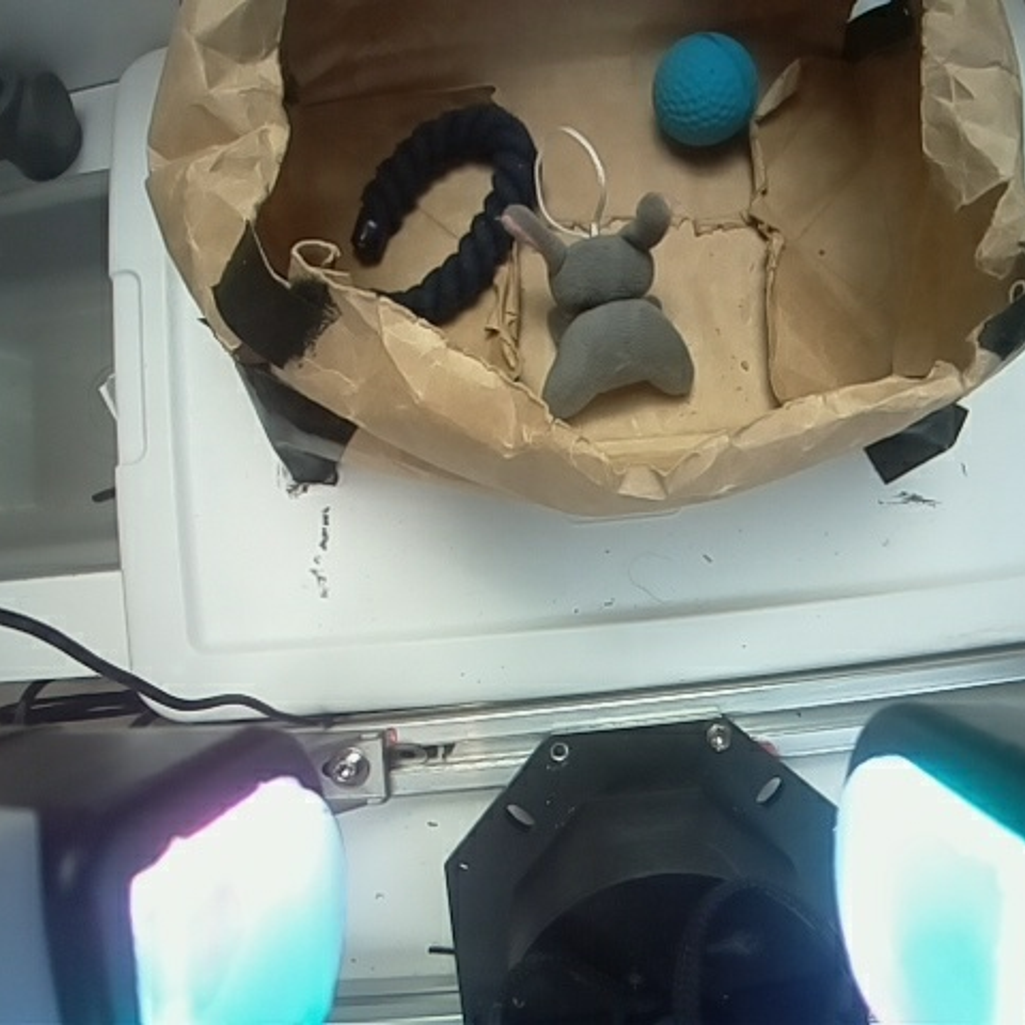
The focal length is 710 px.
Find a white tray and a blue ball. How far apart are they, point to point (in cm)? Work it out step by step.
White tray: pixel (618, 601), depth ≈ 27.7 cm
Blue ball: pixel (703, 88), depth ≈ 25.2 cm
Gap in the image plane ≈ 19.3 cm
Depth gap = 27.7 - 25.2 = 2.5 cm
Straight-line distance = √(gap in the image plane² + depth gap²) = √(19.3² + 2.5²) = 19.5 cm
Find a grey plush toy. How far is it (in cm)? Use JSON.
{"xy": [611, 325], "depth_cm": 25.0}
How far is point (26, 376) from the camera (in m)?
0.331
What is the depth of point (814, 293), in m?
0.280
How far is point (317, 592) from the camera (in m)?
0.280
